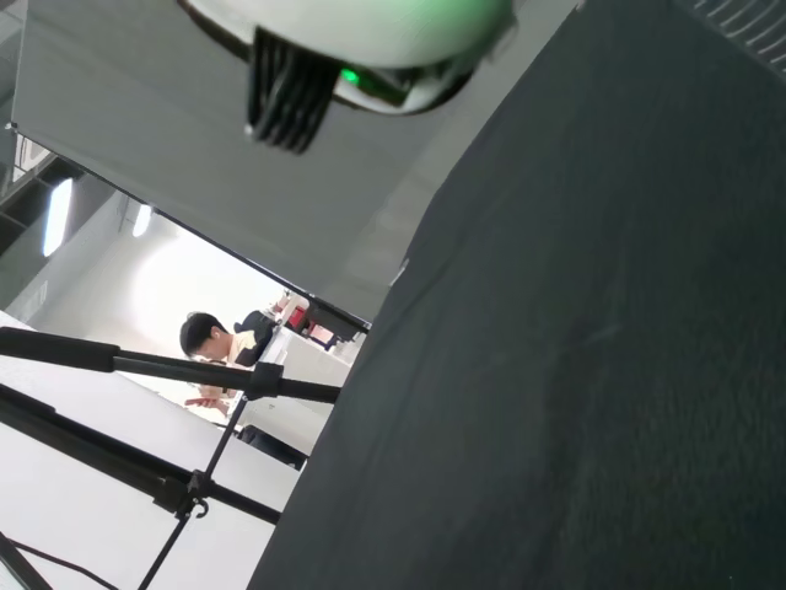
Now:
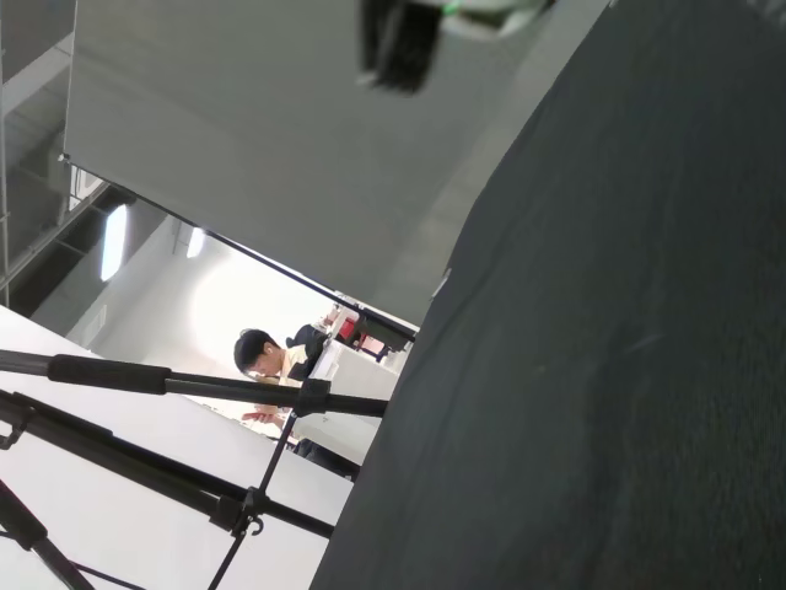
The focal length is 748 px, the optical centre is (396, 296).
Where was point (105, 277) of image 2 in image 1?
[47, 252]
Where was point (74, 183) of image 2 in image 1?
[19, 154]
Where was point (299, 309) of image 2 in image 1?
[247, 294]
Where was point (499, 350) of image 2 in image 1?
[458, 339]
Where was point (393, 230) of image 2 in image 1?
[349, 219]
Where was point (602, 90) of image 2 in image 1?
[567, 90]
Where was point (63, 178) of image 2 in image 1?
[8, 148]
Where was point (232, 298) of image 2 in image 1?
[180, 280]
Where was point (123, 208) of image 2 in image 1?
[69, 182]
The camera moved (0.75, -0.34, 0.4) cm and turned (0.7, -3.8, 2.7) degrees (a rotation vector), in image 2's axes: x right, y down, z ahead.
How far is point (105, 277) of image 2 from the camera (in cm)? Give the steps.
Same point in image 1: (47, 252)
Lens distortion: small
With the camera's turn undone = (47, 252) rotated by (-0.7, 3.8, -2.7) degrees = (104, 277)
Disparity in x = 104 - 105 = -1 px, too small to triangulate
Depth by eye: about 617.0 cm
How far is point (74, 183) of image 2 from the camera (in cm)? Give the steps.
Same point in image 1: (19, 154)
Lens distortion: small
With the camera's turn undone = (19, 154) rotated by (-0.7, 3.8, -2.7) degrees = (74, 184)
Disparity in y = 184 - 183 = 1 px, too small to triangulate
Depth by eye: about 597.5 cm
